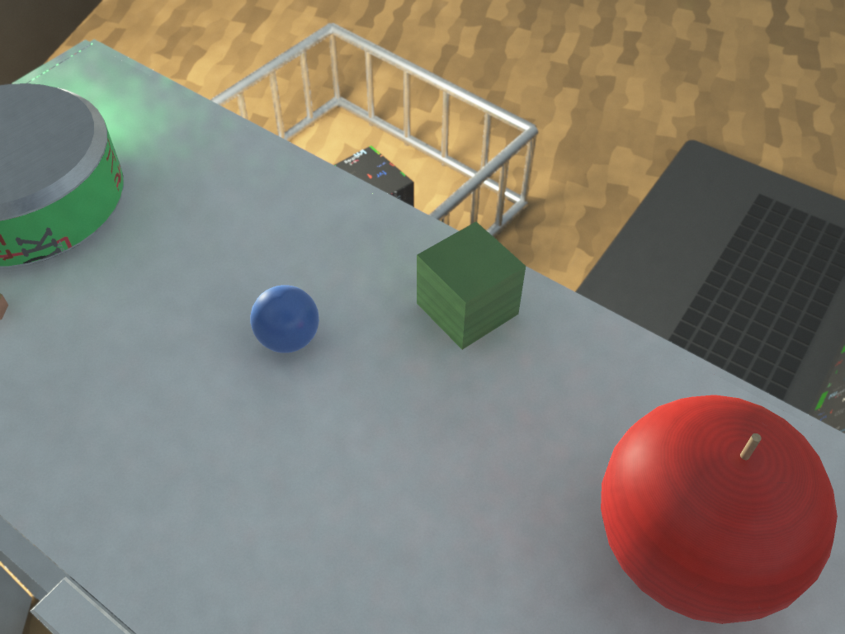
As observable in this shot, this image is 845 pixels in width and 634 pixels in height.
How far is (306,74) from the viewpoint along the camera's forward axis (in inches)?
37.19

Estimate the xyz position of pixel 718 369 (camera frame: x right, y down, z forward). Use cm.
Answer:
(11.4, 2.0, 32.9)

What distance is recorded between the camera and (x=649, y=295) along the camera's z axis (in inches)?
32.74

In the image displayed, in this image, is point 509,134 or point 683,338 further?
point 509,134

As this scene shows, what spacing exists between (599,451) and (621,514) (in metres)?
0.060

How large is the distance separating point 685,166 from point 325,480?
758 millimetres

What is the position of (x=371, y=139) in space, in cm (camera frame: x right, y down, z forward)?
(-5.9, -20.5, 98.9)

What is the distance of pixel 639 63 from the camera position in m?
1.082

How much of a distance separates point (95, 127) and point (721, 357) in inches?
23.81

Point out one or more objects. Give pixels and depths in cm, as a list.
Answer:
- ball (285, 319): 31.3 cm

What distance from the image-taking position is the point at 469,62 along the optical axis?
1081 millimetres

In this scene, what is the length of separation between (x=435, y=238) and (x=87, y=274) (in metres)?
0.146

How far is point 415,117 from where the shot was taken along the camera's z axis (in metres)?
1.013

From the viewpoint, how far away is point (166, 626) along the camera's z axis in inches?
10.52

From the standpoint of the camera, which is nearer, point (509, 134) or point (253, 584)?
point (253, 584)

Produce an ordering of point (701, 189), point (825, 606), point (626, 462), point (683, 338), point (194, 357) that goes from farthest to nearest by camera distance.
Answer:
point (701, 189), point (683, 338), point (194, 357), point (825, 606), point (626, 462)

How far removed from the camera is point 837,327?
31.88 inches

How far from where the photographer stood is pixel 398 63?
2.950 feet
